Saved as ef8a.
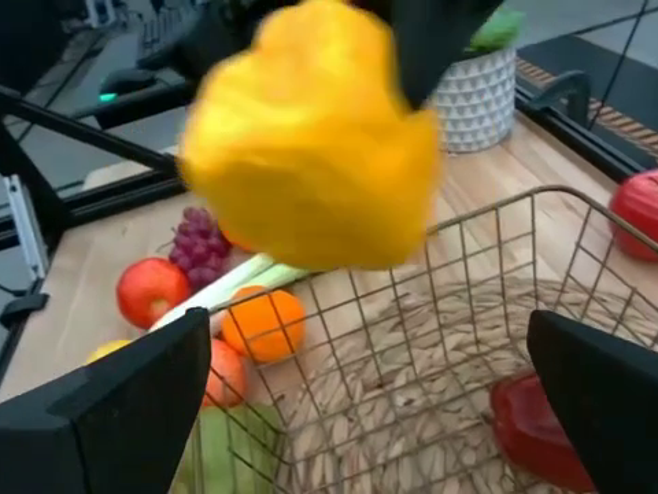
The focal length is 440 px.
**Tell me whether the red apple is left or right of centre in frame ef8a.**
Left.

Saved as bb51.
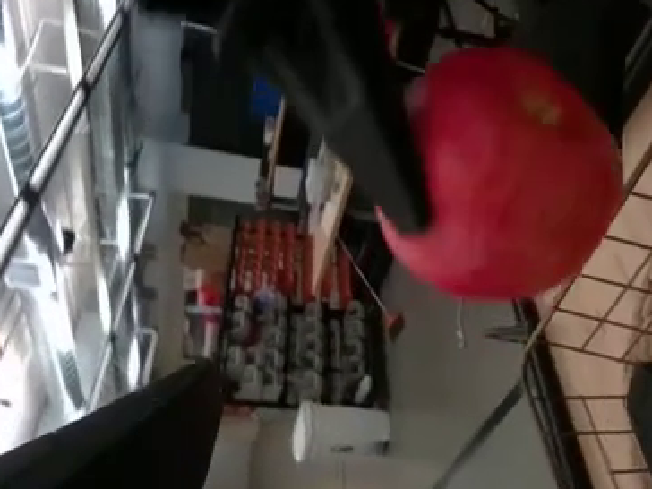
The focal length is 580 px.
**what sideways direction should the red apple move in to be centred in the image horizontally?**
Left.

